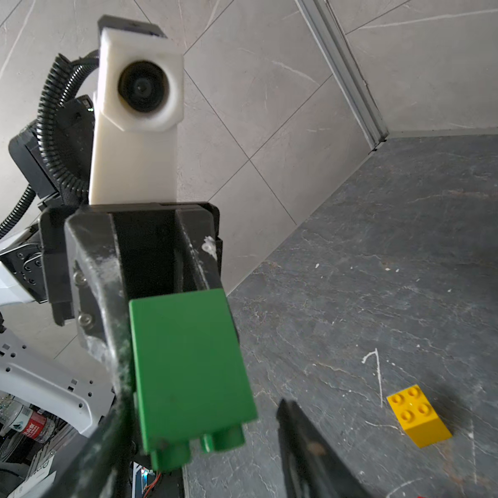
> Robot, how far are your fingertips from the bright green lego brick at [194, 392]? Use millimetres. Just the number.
25
